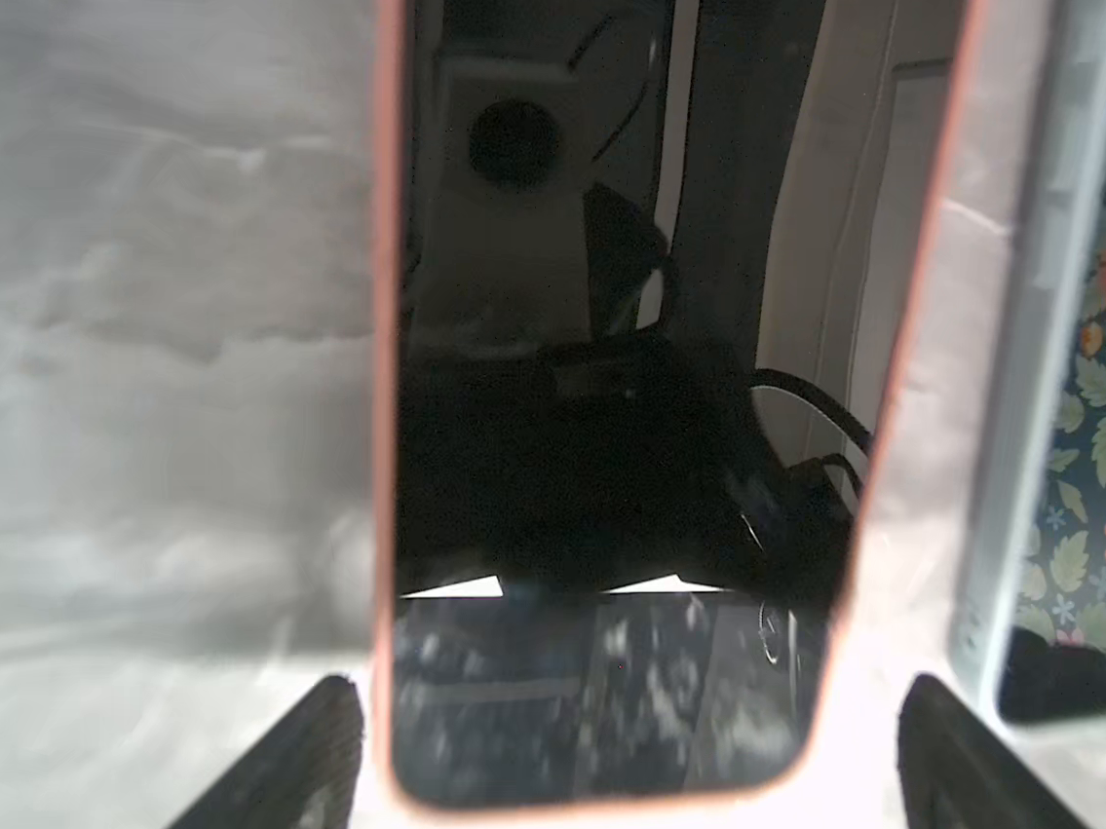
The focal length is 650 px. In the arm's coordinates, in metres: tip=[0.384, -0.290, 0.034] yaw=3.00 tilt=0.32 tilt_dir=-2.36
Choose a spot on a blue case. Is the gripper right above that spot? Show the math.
Blue case: at (1029, 357)
Going straight down, the gripper lands at: (607, 635)
Error right in the picture ≈ 0.072 m
Error up in the picture ≈ 0.044 m
Picture right, in the arm's axes = (cos(yaw), sin(yaw)) = (cos(3.00), sin(3.00)) = (-0.990, 0.141)
Picture up, in the arm's axes = (-sin(yaw), cos(yaw)) = (-0.141, -0.990)
Move = error right × picture right + error up × picture up = 0.072 × (-0.990, 0.141) + 0.044 × (-0.141, -0.990) = (-0.077, -0.033) m
Goal = tip + move = (0.384, -0.290) + (-0.077, -0.033) = (0.307, -0.323) m
Distance to move = √((-0.077)² + (-0.033)²) = 0.084 m
Lined up (within 0.02 m)? 0.084 ≥ 0.02, so no
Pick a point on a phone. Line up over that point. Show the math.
Phone: at (607, 207)
Going straight down, the gripper lands at: (607, 635)
Error right in the picture ≈ 0.001 m
Error up in the picture ≈ 0.067 m
Picture right, in the arm's axes = (cos(yaw), sin(yaw)) = (cos(3.00), sin(3.00)) = (-0.990, 0.141)
Picture up, in the arm's axes = (-sin(yaw), cos(yaw)) = (-0.141, -0.990)
Move = error right × picture right + error up × picture up = 0.001 × (-0.990, 0.141) + 0.067 × (-0.141, -0.990) = (-0.010, -0.066) m
Goal = tip + move = (0.384, -0.290) + (-0.010, -0.066) = (0.374, -0.356) m
Distance to move = √((-0.010)² + (-0.066)²) = 0.067 m
Lined up to begin with (within 0.02 m)? 0.067 ≥ 0.02, so no
